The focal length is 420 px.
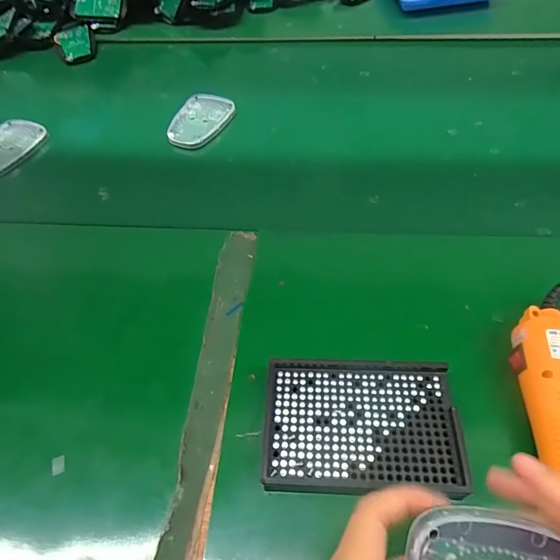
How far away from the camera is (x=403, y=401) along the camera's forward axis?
30.9 centimetres

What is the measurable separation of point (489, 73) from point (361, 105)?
0.195 meters

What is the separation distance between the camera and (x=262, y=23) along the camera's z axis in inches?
28.59

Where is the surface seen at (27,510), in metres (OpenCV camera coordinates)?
(-0.175, 0.160, 0.288)

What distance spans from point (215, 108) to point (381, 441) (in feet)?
1.533

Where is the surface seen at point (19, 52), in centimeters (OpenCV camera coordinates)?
(-44.9, -39.3, 71.6)

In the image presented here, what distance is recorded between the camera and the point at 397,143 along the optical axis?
52.5cm

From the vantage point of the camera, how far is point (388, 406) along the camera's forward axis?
30.7cm

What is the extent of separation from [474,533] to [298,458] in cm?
14.0

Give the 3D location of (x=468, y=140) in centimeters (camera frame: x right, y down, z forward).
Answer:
(23.4, -17.2, 51.4)

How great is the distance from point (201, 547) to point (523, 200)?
1.455 feet

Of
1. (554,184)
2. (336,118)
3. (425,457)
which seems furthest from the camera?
(336,118)

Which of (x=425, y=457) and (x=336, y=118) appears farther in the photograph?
(x=336, y=118)

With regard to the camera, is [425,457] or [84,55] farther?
[84,55]

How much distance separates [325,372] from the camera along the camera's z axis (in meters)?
0.326

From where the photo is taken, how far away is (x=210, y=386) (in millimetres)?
336

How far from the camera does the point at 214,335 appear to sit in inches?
14.38

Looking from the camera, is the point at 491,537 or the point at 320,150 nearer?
the point at 491,537

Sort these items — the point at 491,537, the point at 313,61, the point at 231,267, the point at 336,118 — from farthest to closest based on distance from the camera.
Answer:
the point at 313,61, the point at 336,118, the point at 231,267, the point at 491,537

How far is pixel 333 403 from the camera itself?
1.021 feet

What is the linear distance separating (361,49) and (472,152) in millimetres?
273

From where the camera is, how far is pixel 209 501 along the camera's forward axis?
29.0cm

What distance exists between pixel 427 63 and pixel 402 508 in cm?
61.9
